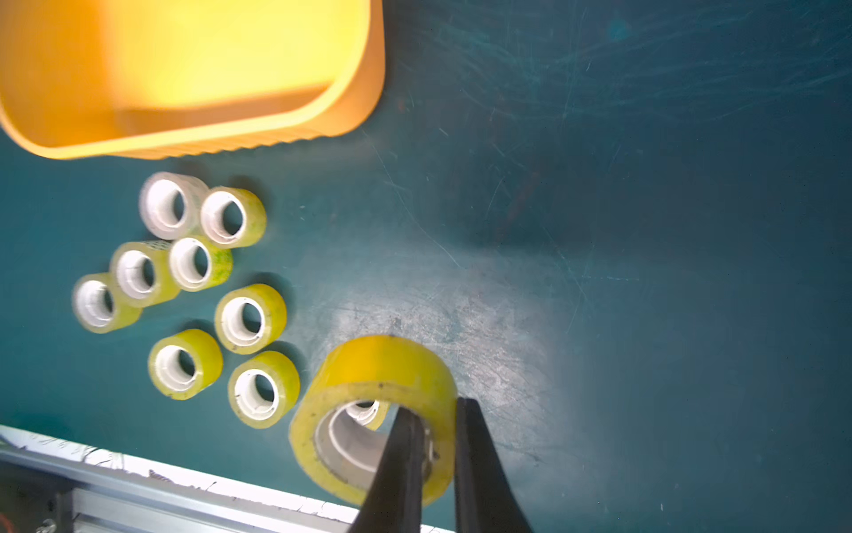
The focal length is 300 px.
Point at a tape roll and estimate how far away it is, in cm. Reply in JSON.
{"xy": [179, 383], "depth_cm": 23.7}
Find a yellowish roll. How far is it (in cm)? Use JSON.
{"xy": [258, 295], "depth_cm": 22.0}
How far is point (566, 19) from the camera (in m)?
0.189
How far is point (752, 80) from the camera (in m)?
0.178
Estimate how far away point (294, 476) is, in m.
0.240
